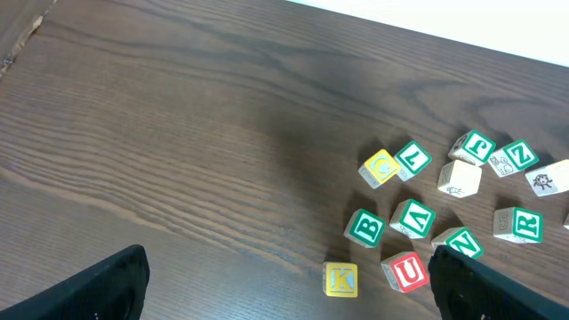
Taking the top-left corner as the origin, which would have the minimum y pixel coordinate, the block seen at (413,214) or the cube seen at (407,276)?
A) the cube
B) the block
B)
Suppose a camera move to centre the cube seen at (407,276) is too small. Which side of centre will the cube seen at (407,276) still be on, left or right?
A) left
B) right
B)
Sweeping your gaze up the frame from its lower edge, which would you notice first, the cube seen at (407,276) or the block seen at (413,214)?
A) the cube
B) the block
A)
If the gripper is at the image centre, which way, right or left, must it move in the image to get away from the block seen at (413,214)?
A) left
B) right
A)
